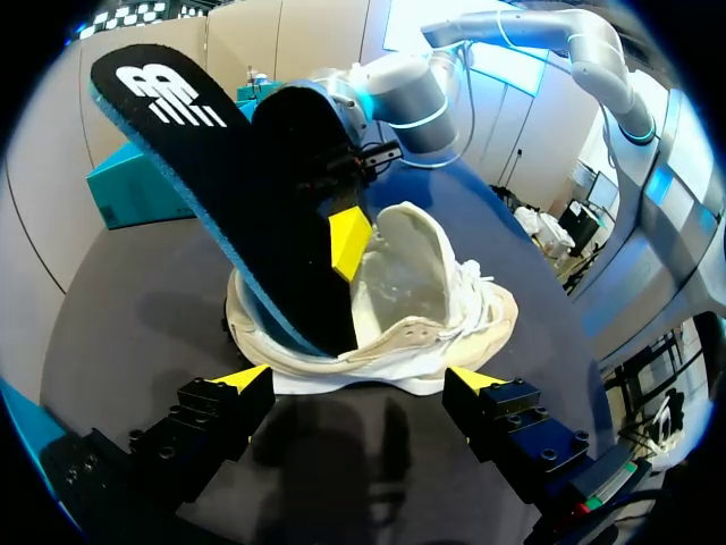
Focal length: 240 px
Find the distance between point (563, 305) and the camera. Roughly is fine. From the viewpoint of this photo, point (563, 305) is 317mm away.
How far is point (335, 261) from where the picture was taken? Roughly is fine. The z-distance from the camera to point (335, 261) is 130mm.
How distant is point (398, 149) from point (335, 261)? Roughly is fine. distance from point (335, 261) to point (398, 149) is roughly 108mm
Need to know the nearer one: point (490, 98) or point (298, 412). Looking at point (490, 98) and point (298, 412), what sits nearer the lens is point (298, 412).
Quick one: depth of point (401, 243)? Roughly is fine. Along the camera's viewing axis, point (401, 243) is 163mm out.
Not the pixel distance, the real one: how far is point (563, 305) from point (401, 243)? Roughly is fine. The 3D distance between point (563, 305) and point (401, 243) comes to 379mm.
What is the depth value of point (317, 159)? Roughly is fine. Point (317, 159) is at a depth of 174mm.
